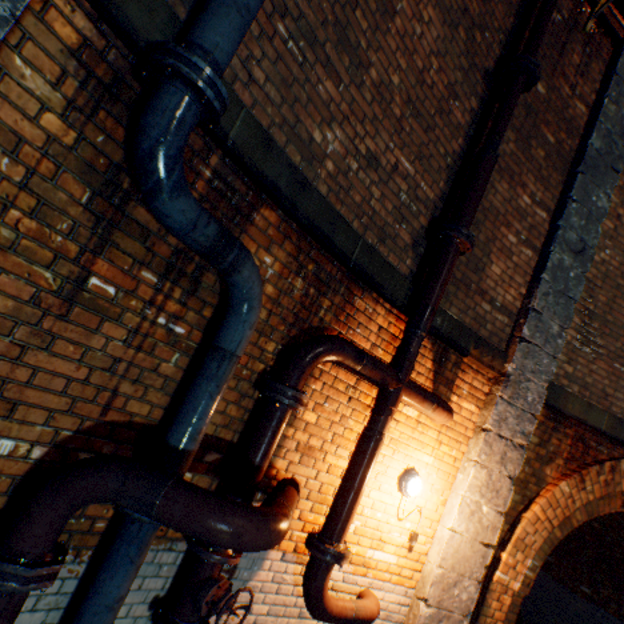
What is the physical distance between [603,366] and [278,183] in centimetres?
491

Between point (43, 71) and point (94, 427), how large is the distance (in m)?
1.75

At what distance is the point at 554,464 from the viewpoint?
493 cm

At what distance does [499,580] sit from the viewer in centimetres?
441

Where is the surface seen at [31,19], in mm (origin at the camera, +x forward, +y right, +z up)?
(1975, -1143, 1188)

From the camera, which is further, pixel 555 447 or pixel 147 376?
pixel 555 447

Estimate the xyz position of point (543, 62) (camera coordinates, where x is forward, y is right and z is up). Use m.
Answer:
(5.28, 2.83, 3.01)

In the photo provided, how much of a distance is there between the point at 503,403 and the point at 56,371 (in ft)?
13.9

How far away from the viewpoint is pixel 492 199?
16.0 feet

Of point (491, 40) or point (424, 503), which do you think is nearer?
point (424, 503)

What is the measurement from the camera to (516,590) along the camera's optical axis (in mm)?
4466

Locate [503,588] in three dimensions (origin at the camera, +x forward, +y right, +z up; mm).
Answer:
(4444, 2185, -3168)

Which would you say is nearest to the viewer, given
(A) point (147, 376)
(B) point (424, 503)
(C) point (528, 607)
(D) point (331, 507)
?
(A) point (147, 376)

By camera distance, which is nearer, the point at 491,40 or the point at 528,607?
the point at 491,40

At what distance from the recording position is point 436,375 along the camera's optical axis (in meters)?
4.46

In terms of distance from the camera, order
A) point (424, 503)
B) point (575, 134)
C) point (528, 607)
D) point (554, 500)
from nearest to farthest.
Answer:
point (424, 503) < point (554, 500) < point (575, 134) < point (528, 607)

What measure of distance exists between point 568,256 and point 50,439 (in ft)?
18.0

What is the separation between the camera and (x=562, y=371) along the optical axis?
5.15m

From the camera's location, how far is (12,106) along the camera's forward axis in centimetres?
198

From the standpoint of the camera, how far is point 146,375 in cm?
267

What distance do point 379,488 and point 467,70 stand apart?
4.38 meters

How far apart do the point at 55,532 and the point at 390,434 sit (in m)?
2.94

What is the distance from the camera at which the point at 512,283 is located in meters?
4.99
